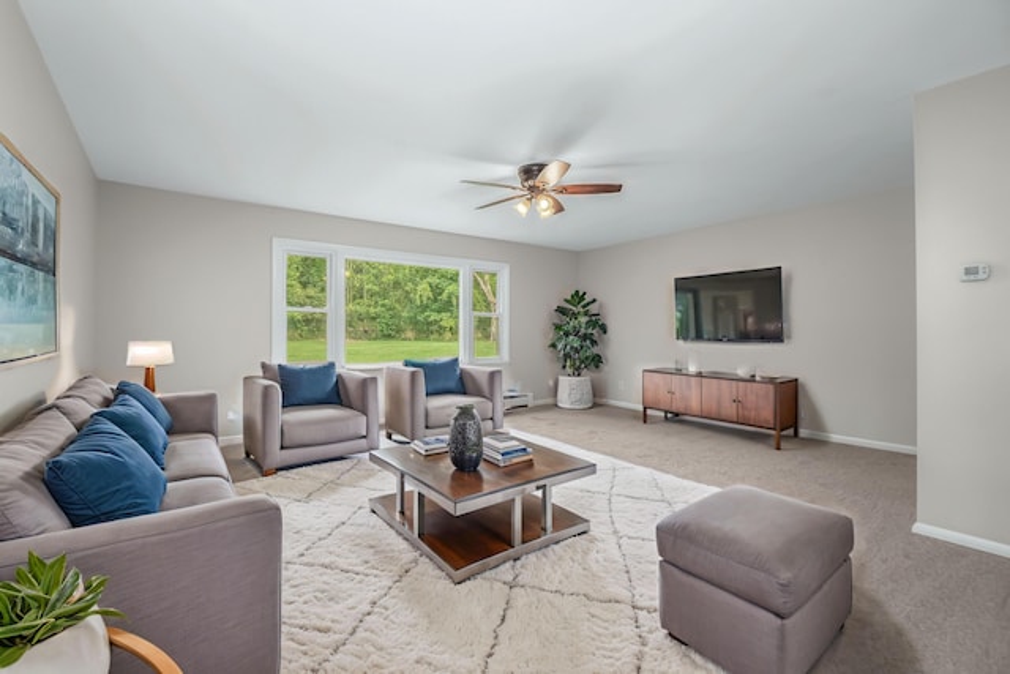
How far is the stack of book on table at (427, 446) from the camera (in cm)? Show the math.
Opposite edges: (410, 446), (448, 440)
Real span ≈ 23.4 cm
Apparent span = sqrt((448 - 410)^2 + (446 - 440)^2) = 38 px
Focal length ≈ 450 px
Distance from the camera = focal length * real span / apparent span = 450 * 23.4 / 38 = 277.1 cm
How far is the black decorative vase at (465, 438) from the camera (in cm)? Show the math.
Opposite edges: (465, 404), (465, 473)
Real span ≈ 36.4 cm
Apparent span = 473 - 404 = 69 px
Distance from the camera = focal length * real span / apparent span = 450 * 36.4 / 69 = 237.4 cm
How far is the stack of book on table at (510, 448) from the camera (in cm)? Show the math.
Opposite edges: (482, 451), (532, 451)
Real span ≈ 28.3 cm
Apparent span = 532 - 482 = 50 px
Distance from the camera = focal length * real span / apparent span = 450 * 28.3 / 50 = 254.7 cm
